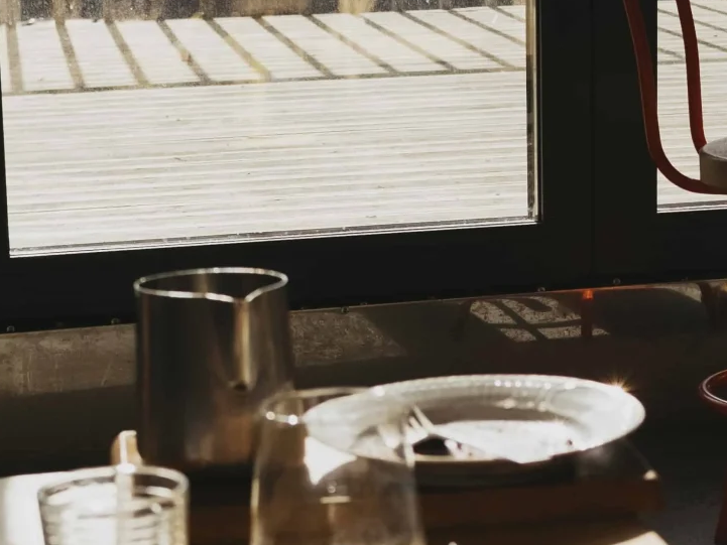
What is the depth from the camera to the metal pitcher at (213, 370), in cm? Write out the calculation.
Edges: (213, 266), (213, 470)
Actual size parallel to the image plane ≈ 12.5 cm
Apparent size = 470 - 266 = 204 px
Focal length ≈ 2490 px
Distance from the camera = focal length × actual size / apparent size = 2490 × 12.5 / 204 = 152.6 cm
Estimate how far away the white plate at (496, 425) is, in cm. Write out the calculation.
Edges: (310, 433), (644, 415)
Actual size parallel to the image plane ≈ 22.1 cm
Apparent size = √((644 - 310)² + (433 - 415)²) = 334 px
Distance from the camera = focal length × actual size / apparent size = 2490 × 22.1 / 334 = 164.8 cm
